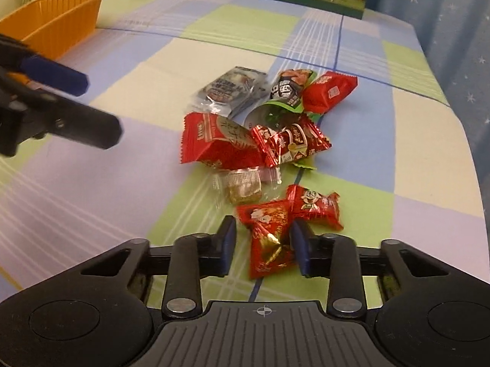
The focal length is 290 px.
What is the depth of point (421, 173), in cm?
22.5
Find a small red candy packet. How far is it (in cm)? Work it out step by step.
Pixel: (332, 86)
Opposite edges: (318, 77), (338, 103)
Size in the image = sqrt((338 - 318)**2 + (103 - 77)**2) = 33 px
True size ~ 3.1 cm
Distance from the camera = focal length * true size / size in the image = 290 * 3.1 / 33 = 27.2 cm
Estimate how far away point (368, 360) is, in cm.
3.9
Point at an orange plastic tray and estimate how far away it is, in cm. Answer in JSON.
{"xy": [50, 24], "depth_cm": 25.8}
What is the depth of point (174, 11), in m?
0.436
